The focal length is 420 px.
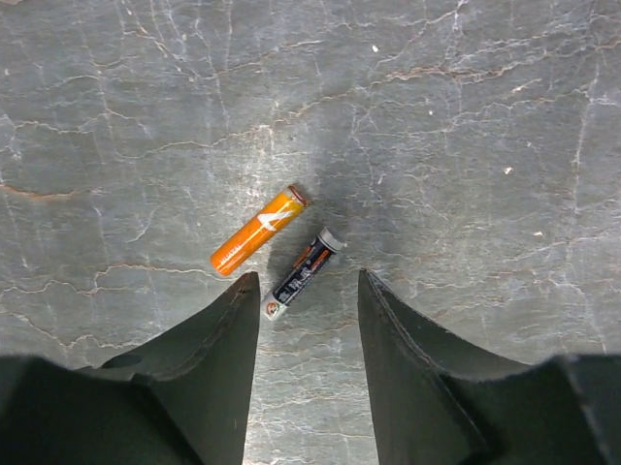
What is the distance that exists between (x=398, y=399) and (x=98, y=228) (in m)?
0.144

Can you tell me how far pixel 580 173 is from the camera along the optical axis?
14.5cm

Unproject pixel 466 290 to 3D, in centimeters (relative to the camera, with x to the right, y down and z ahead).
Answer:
(5.9, 2.2, 15.9)

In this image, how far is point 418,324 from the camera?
9.6 cm

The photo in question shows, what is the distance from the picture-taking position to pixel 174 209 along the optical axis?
0.548 feet

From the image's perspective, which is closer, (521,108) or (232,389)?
(232,389)

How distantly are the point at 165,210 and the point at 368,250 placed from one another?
82mm

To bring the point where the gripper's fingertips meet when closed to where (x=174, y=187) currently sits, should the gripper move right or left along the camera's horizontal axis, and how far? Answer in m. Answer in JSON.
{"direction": "left", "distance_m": 0.053}

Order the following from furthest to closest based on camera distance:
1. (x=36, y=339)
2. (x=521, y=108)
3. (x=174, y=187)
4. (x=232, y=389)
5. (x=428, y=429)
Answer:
(x=36, y=339), (x=174, y=187), (x=521, y=108), (x=232, y=389), (x=428, y=429)

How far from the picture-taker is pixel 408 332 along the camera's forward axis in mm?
90

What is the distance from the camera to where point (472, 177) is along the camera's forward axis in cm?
15.0

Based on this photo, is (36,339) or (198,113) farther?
(36,339)

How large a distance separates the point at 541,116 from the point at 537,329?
7.9 centimetres

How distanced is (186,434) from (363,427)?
0.437 ft

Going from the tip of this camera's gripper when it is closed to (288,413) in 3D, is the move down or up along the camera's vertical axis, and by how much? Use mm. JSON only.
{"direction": "down", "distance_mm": 60}

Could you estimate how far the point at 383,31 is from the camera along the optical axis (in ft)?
0.470

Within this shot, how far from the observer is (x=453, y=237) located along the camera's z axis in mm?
155

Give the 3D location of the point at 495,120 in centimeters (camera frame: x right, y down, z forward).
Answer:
(6.4, -3.9, 14.5)

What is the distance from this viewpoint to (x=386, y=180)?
154 mm

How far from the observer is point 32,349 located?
190 millimetres

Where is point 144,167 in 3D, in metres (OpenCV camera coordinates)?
(-0.065, -0.026, 0.165)

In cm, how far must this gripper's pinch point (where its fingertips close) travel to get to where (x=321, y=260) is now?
1.0

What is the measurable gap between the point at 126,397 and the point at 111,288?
14.8cm

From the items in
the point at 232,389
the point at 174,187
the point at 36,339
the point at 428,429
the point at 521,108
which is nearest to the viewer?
the point at 428,429

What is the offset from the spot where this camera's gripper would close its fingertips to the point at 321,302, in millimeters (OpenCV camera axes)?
(5, 10, 18)
